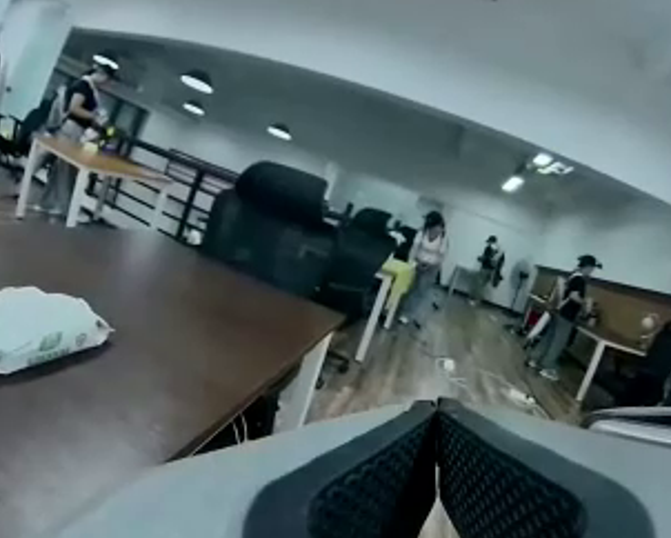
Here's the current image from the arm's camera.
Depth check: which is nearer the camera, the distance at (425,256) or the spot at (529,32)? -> spot at (529,32)
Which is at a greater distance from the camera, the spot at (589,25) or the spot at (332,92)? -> spot at (332,92)
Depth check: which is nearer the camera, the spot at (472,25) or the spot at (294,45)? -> spot at (472,25)
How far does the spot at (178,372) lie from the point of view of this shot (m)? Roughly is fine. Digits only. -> 0.5
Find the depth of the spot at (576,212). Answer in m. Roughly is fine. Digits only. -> 4.0
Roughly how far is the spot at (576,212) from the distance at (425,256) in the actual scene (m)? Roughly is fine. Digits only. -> 2.5
